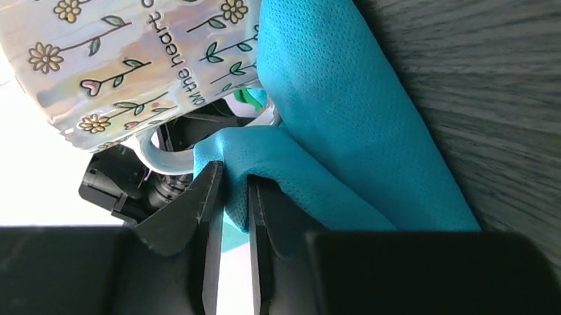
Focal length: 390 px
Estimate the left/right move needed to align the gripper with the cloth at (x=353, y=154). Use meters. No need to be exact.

Right 0.04 m

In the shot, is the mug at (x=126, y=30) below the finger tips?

No

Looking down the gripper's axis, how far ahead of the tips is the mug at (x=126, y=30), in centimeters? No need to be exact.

4 cm

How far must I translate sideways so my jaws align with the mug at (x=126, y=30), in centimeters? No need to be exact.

Left 4 cm

